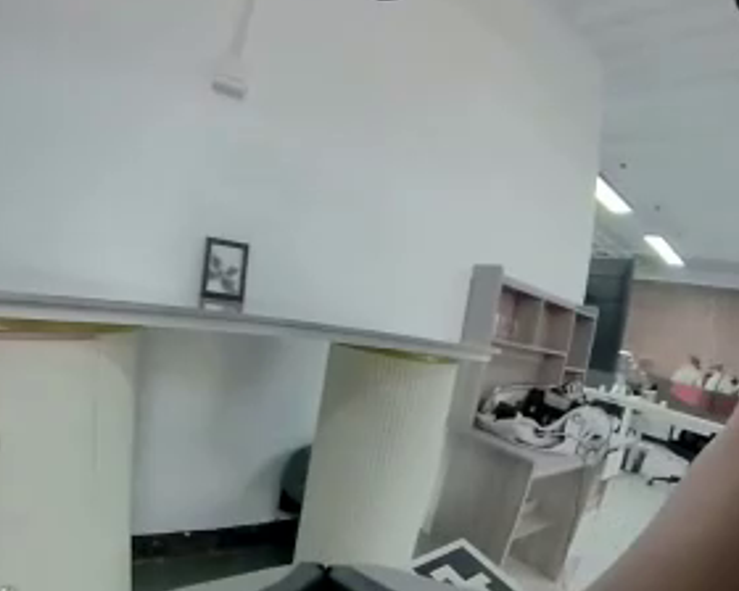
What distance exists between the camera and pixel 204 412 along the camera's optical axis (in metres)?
0.964

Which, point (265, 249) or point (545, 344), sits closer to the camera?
point (265, 249)

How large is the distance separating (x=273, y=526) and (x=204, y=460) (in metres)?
0.349

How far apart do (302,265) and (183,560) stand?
37.24 inches

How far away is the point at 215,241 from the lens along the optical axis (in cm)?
97.4

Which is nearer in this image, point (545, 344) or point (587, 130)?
point (545, 344)

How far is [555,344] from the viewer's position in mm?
1832

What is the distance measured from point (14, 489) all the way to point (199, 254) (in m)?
0.715

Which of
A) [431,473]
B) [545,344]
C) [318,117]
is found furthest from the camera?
[545,344]

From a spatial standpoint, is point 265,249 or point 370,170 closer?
point 265,249

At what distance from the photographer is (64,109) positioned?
752 millimetres

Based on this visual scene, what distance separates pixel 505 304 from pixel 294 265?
3.141ft

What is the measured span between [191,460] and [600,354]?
237.2cm

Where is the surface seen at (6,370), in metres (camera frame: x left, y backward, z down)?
(0.386, -0.319, 0.064)

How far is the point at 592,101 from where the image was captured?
2208mm

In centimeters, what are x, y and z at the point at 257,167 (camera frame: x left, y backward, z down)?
(29.3, -104.5, -35.1)

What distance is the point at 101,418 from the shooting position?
1.437ft

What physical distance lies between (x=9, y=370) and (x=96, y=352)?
0.111 meters

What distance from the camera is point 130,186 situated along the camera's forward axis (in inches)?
33.58

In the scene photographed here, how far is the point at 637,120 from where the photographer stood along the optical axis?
2.891m

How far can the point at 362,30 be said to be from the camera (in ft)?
4.051

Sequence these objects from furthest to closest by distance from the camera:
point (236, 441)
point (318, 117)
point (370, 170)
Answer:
point (370, 170)
point (318, 117)
point (236, 441)

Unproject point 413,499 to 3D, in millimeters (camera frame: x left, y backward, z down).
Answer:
(-103, -782, 436)
